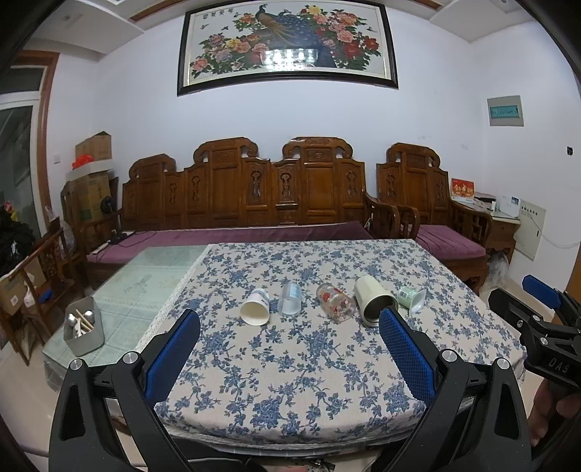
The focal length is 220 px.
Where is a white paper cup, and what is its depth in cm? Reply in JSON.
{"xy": [255, 310], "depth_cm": 50.4}
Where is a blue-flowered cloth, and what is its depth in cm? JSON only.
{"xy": [299, 384], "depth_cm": 35.5}
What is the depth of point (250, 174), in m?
1.59
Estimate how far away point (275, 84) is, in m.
1.39
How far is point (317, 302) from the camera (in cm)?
59.8
